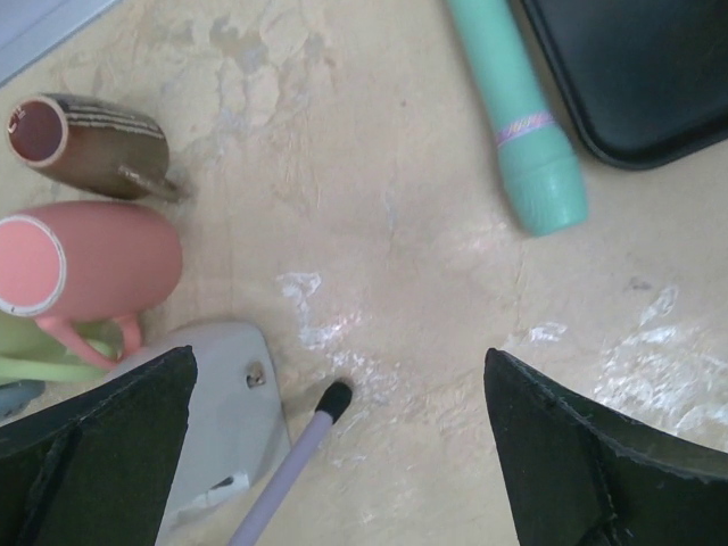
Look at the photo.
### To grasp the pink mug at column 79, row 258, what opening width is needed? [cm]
Maybe 10.5 cm.

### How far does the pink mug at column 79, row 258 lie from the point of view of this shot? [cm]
The camera is 27.4 cm from the pink mug at column 79, row 258.

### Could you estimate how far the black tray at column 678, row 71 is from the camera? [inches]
The black tray at column 678, row 71 sits about 12.1 in away.

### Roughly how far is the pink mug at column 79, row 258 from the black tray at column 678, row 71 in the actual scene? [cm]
That's roughly 38.1 cm.

